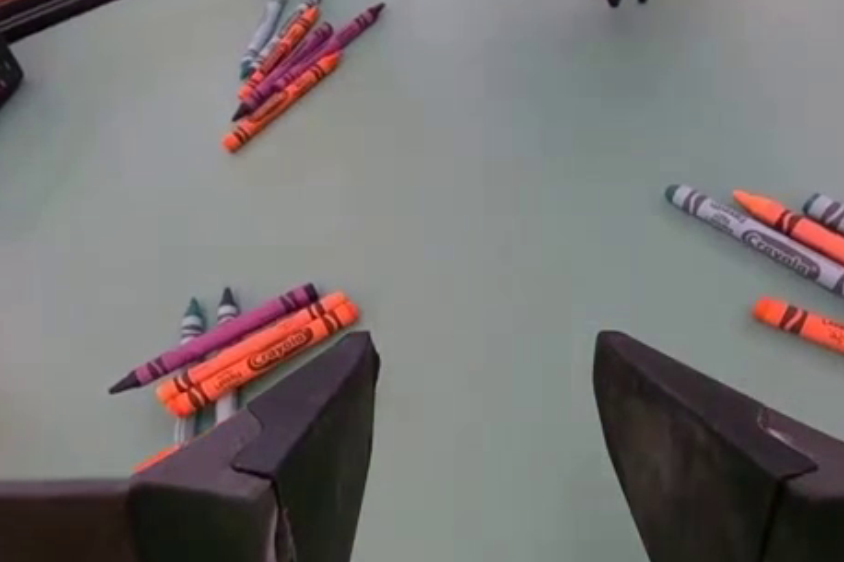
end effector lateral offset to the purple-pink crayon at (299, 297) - 69 millimeters left
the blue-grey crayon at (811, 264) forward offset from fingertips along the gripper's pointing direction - 102 millimeters
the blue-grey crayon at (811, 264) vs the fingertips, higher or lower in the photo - higher
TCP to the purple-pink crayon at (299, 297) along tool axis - 147 millimeters
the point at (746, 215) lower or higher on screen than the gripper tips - higher
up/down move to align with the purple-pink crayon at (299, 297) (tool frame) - 53 millimeters down
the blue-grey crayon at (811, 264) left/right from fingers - 126 millimeters right
